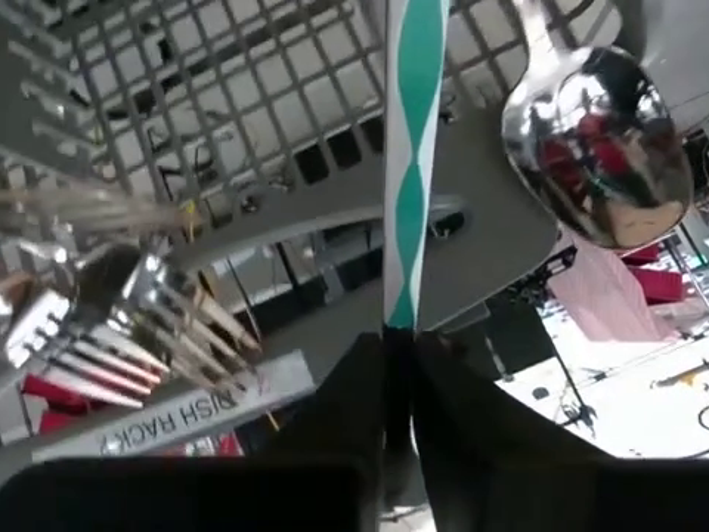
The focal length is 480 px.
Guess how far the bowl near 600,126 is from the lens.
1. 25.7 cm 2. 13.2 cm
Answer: 2.
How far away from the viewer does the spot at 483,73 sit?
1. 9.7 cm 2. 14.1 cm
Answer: 2.
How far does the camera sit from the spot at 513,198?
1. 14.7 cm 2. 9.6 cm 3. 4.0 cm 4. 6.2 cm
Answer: 1.
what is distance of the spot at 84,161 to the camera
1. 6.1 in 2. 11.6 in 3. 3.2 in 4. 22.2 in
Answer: 1.
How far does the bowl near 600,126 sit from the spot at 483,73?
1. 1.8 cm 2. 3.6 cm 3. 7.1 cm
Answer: 2.
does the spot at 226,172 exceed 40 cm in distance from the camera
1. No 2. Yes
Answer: 1.
